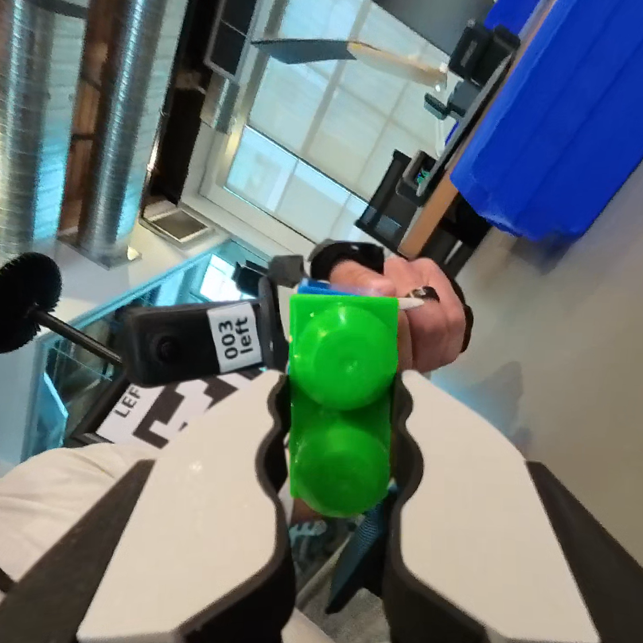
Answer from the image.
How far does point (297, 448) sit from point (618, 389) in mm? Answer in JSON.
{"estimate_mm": 164}
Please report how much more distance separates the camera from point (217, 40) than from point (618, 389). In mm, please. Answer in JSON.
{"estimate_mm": 4106}
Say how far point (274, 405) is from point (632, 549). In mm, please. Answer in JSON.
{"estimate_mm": 137}
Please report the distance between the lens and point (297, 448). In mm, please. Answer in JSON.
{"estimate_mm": 128}
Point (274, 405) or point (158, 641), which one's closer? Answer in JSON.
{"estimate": "point (158, 641)"}
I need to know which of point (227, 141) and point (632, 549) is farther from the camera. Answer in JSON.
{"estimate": "point (227, 141)"}
